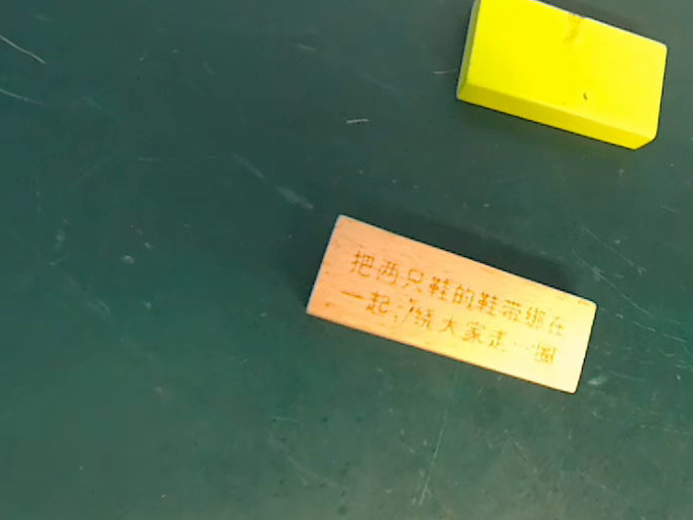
The distance between the camera and pixel [538, 456] comes out to 19.4 cm.
Pixel [483, 330] sits 18.3 cm from the camera.
Pixel [58, 89] sits 19.7 cm from the camera.
The depth at pixel [472, 254] is 19.5 cm.
Relative to the camera, pixel [542, 269] sits at a depth of 19.5 cm.
Going straight from pixel [483, 330] to pixel [538, 456] covers 4.0 cm.
